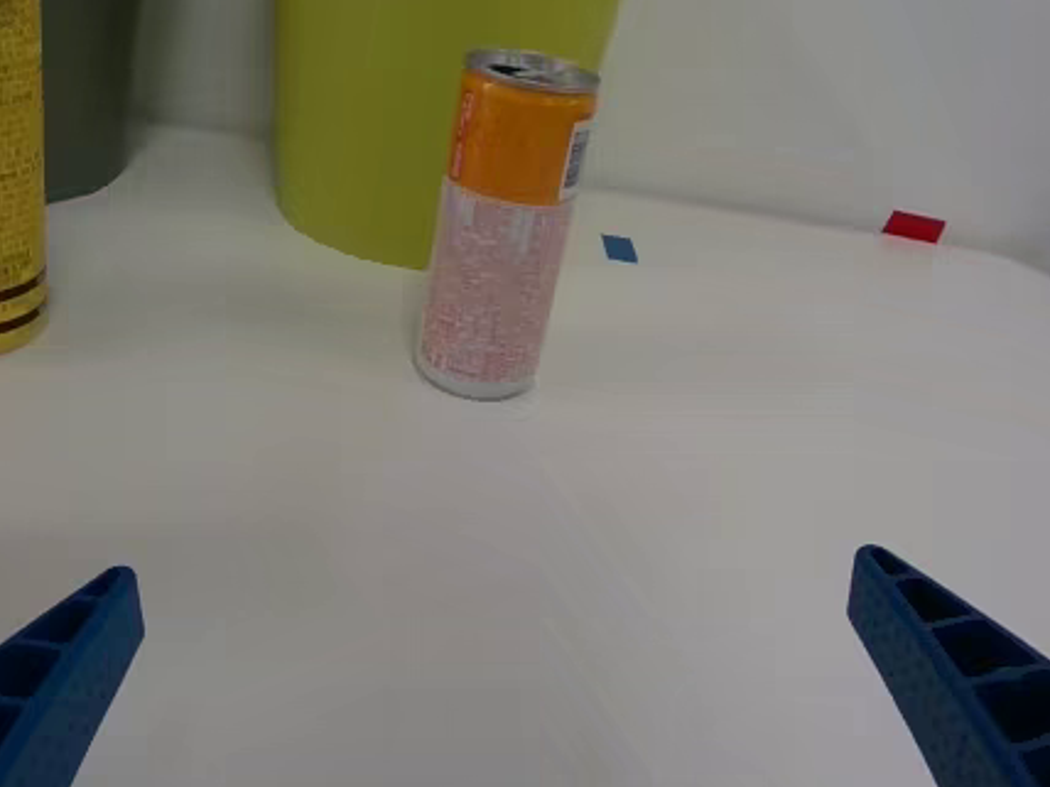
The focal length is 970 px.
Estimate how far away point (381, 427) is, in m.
0.367
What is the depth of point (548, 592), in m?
0.304
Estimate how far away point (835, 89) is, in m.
0.644
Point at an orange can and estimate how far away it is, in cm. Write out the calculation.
Position in the image: (506, 221)
Edge pixels: (467, 398), (536, 54)
Size in the image = √((536 − 467)² + (398 − 54)²) = 351 px
Actual size ≈ 13.9 cm
Depth = focal length × actual size / size in the image = 970 × 13.9 / 351 = 38.4 cm
